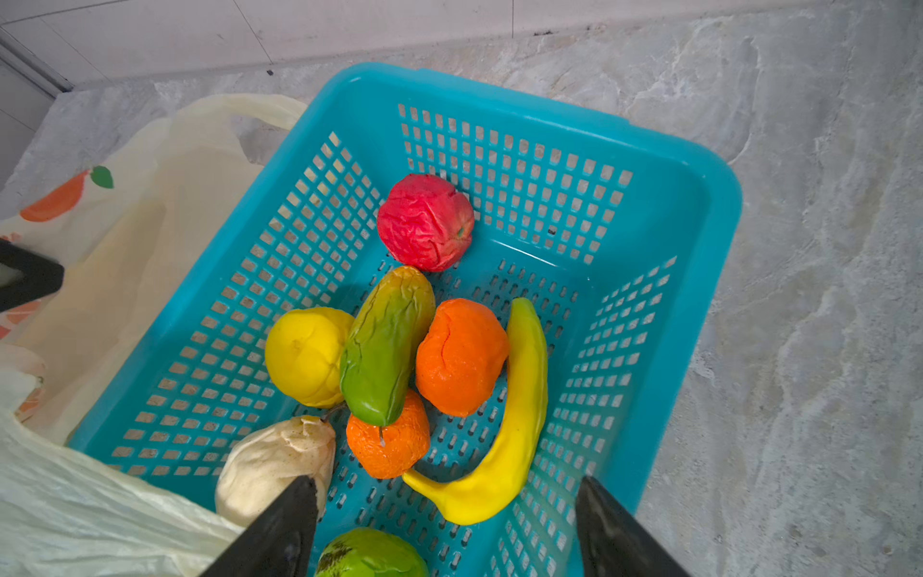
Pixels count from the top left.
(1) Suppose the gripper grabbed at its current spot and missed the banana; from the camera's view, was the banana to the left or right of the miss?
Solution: Right.
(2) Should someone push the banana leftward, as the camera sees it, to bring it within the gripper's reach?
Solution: Yes.
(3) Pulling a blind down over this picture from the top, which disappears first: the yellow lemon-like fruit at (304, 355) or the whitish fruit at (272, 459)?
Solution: The yellow lemon-like fruit.
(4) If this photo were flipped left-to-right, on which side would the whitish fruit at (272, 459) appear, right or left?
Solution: Right.
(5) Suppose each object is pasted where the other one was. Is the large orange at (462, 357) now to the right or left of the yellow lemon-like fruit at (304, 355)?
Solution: Left.
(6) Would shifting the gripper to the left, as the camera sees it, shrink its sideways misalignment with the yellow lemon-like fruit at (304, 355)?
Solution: Yes.
